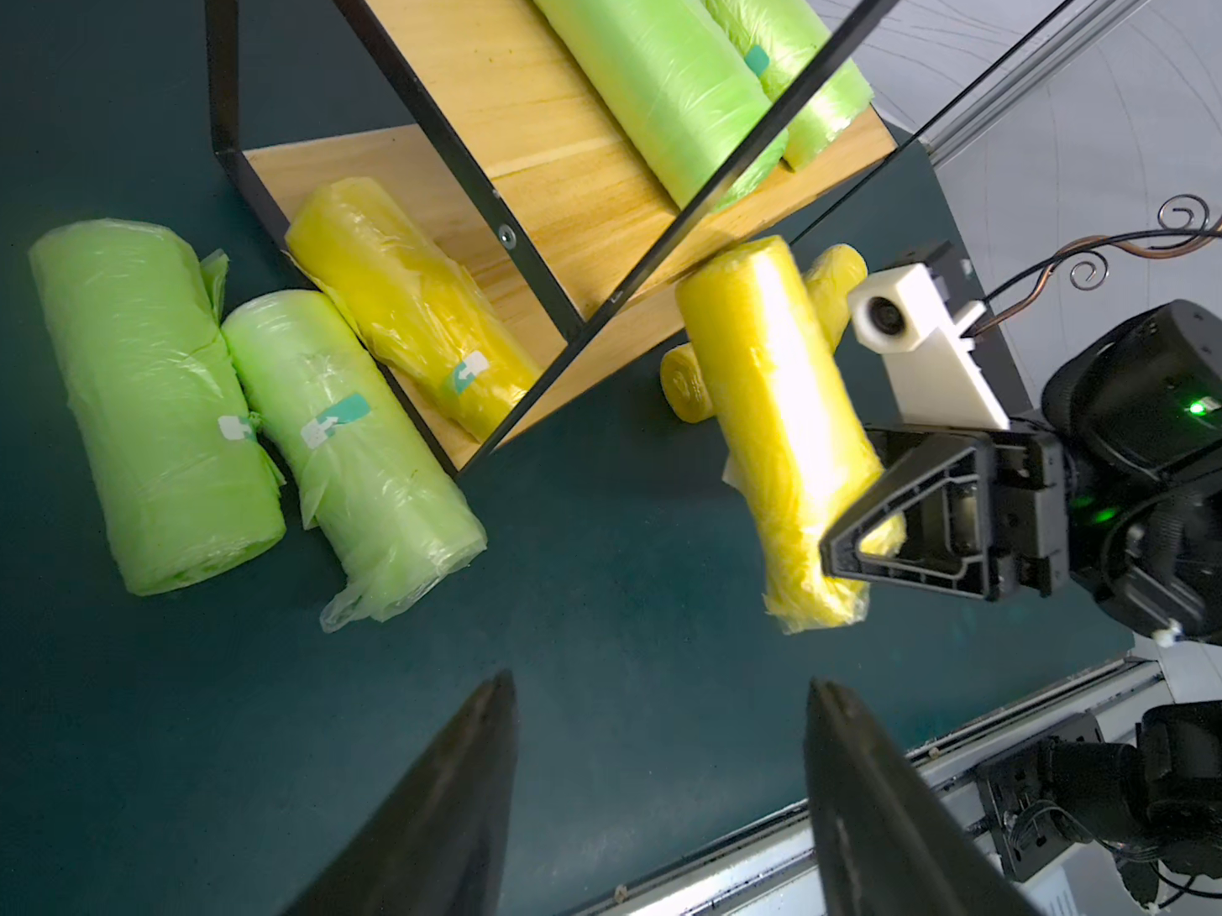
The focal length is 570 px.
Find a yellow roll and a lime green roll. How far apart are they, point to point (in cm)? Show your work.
Yellow roll: at (418, 312), depth ≈ 26.2 cm
Lime green roll: at (183, 473), depth ≈ 20.4 cm
Offset in the image plane ≈ 8.7 cm
Depth offset = 26.2 − 20.4 = 5.8 cm
Straight-line distance = √(offset in the image plane² + depth offset²) = √(8.7² + 5.8²) = 10.5 cm
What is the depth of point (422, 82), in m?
0.171
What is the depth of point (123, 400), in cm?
20.4
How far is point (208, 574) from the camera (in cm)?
22.6
